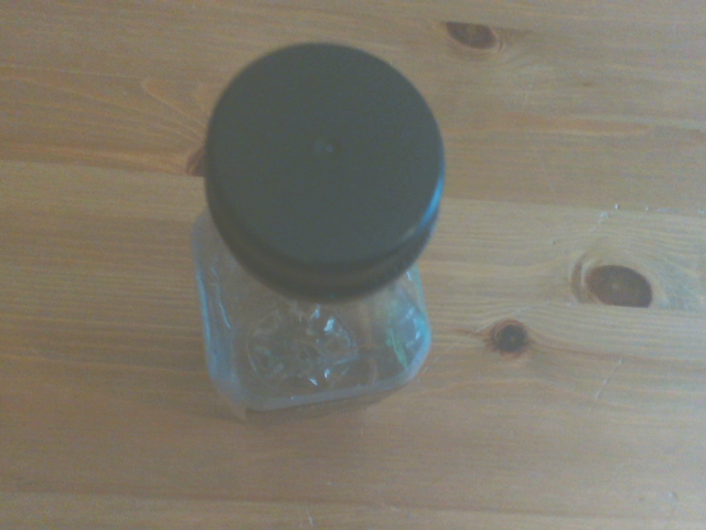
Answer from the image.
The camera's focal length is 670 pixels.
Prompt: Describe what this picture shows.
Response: A clear, squarish bottle with a dark round cap stands on a light brown wooden surface with several knots, seen from above.

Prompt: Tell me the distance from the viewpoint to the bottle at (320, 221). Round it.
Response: Approximately 11cm.

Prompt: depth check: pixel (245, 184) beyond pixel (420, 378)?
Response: no

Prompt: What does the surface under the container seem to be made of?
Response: It seems to be made of wood.

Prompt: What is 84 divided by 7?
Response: 84 divided by 7 is 12.

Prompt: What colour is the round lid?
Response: Dark grey or black

